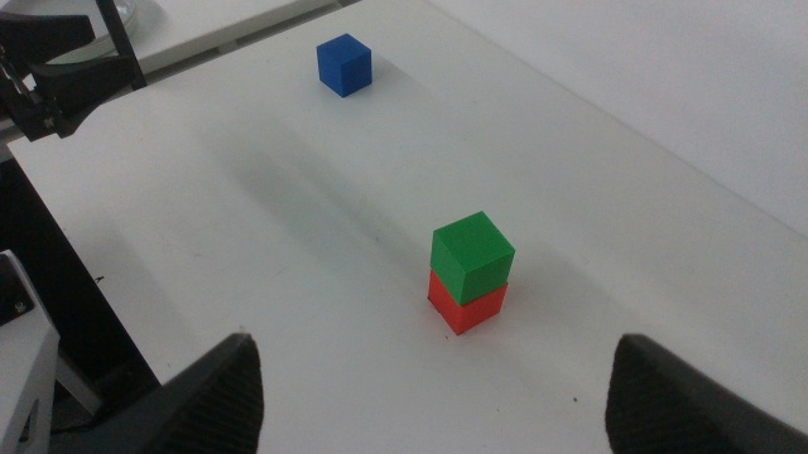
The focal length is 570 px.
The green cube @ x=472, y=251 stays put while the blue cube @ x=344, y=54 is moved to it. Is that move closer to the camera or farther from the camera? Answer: Closer.
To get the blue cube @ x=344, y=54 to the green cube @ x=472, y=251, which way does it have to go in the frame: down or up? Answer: Down.
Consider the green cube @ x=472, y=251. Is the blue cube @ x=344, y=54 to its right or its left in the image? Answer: Left.
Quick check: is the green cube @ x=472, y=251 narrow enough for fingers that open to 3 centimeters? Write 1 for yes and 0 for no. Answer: 0
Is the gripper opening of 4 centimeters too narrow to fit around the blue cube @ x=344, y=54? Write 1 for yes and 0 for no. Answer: 1
